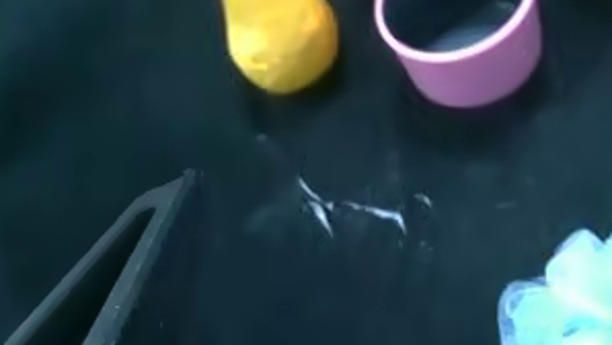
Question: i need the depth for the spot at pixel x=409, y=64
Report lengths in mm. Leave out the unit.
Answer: 367

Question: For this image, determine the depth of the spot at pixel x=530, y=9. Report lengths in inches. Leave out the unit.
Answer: 13.3

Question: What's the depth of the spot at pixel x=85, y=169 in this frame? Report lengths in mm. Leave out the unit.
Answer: 501

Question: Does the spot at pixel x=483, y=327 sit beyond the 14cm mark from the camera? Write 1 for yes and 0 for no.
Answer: 1

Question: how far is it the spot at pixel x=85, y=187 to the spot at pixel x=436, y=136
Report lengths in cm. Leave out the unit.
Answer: 25.5

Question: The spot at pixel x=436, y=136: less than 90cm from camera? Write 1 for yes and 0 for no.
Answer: 1

